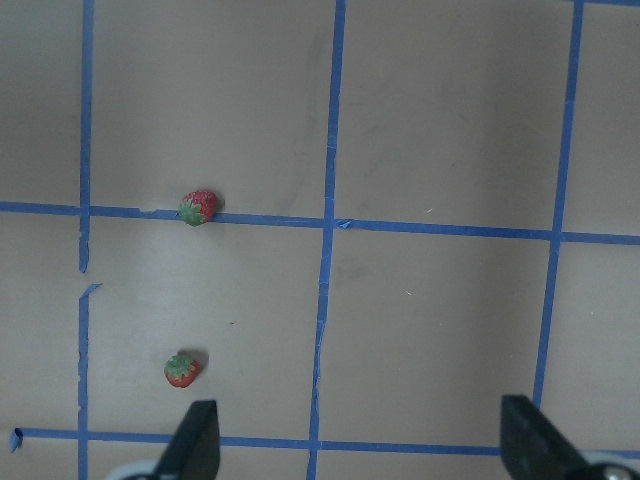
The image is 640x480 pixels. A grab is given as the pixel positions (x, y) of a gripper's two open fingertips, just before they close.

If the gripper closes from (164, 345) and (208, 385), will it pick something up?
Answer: Yes

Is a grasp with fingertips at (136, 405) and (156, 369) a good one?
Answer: No

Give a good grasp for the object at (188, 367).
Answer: [[161, 354], [204, 382]]

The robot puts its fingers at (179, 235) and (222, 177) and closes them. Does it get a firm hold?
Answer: Yes

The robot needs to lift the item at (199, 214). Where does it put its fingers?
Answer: [[194, 181], [204, 235]]

